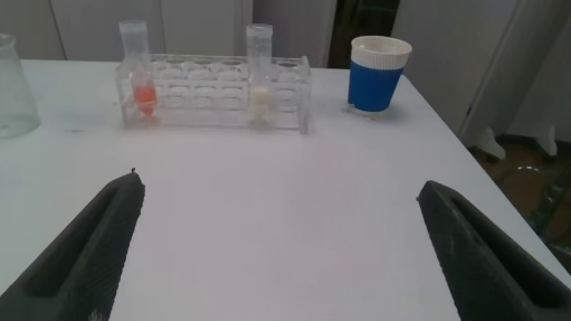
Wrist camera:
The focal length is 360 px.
For this image, determine the depth of the emptied test tube at pixel column 259, row 31. -> ~41.4 cm
Let me know the length of the blue-banded white paper cup at pixel column 381, row 52. -> ~9.5 cm
Can you tell how far the blue-banded white paper cup at pixel column 381, row 52 is from the camera? -> ~48.2 cm
The blue-banded white paper cup at pixel column 381, row 52 width? -> ~6.5 cm
